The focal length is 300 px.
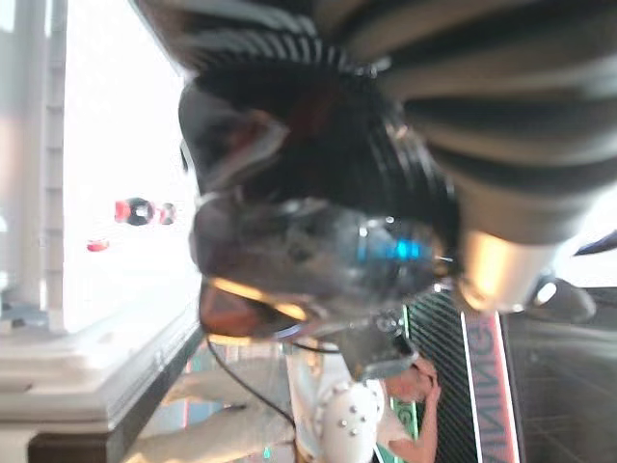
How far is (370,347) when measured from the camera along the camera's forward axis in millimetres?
174

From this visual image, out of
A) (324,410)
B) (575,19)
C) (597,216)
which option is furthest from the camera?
(324,410)

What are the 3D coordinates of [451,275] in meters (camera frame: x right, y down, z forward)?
(0.042, 0.008, 0.093)

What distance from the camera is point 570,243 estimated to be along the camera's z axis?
2.65 inches

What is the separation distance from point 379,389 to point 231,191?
21.6cm

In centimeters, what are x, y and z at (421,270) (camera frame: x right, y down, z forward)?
(3.3, 0.7, 9.2)

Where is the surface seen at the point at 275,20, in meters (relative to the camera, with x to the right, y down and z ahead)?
(-0.009, -0.049, 0.065)

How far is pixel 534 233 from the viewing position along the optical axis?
0.065m

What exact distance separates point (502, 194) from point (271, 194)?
5.5 centimetres

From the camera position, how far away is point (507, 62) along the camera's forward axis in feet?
0.147

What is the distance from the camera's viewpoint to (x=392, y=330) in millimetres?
183

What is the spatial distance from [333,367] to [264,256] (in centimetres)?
16.6

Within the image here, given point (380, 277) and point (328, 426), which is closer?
point (380, 277)

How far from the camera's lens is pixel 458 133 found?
56 mm

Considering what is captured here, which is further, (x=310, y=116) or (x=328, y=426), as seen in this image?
(x=328, y=426)

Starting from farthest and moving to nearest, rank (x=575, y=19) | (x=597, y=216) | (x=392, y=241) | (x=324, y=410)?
(x=324, y=410) > (x=392, y=241) > (x=597, y=216) > (x=575, y=19)

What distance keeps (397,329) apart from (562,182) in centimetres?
14.4

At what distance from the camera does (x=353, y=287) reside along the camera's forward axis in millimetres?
87

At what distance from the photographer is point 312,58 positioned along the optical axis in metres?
0.076

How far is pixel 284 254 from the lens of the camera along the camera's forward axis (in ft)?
0.271

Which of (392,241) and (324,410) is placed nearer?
(392,241)

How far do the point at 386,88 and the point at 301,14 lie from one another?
0.075ft

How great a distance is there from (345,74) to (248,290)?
6.3cm
